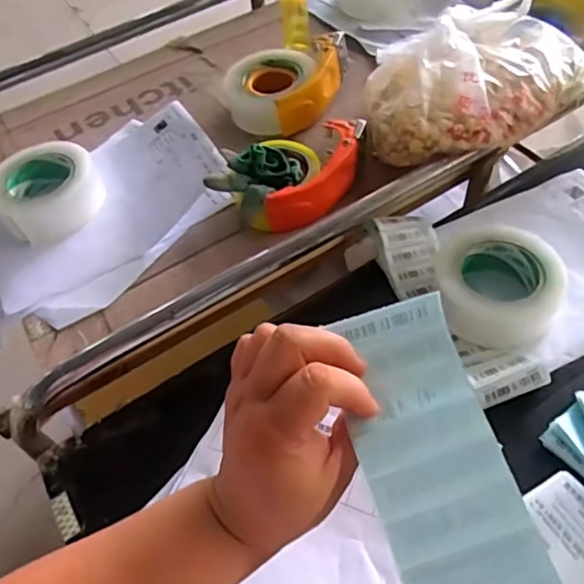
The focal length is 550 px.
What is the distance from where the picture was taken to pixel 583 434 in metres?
0.48

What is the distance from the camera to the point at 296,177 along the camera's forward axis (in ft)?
2.01

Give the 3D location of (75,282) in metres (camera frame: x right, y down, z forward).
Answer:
(-0.246, -0.011, 0.626)

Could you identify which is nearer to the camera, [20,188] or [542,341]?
[542,341]

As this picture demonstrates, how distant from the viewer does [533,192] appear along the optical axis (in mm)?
674

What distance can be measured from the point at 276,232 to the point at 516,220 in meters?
0.28

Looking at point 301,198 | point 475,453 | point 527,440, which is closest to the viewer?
point 475,453

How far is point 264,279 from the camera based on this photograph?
22.53 inches

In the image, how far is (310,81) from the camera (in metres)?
0.71

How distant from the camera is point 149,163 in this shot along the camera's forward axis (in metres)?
0.69

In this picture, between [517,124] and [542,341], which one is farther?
[517,124]

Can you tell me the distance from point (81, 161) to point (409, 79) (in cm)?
40.7

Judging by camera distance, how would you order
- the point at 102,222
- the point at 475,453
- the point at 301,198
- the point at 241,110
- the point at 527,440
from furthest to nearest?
the point at 241,110
the point at 102,222
the point at 301,198
the point at 527,440
the point at 475,453

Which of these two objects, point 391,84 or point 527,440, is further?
point 391,84

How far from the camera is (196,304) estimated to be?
1.771 ft

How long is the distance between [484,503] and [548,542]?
20.6cm

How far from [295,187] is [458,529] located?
15.86 inches

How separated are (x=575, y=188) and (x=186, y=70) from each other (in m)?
0.58

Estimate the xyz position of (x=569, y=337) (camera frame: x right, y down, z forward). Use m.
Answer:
(0.277, 0.045, 0.551)

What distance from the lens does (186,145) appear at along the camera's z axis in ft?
2.25

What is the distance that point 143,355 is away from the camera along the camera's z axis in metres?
0.57

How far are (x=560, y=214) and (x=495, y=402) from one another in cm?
26.9

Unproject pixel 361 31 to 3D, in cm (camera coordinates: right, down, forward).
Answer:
(11.0, -41.3, 87.4)
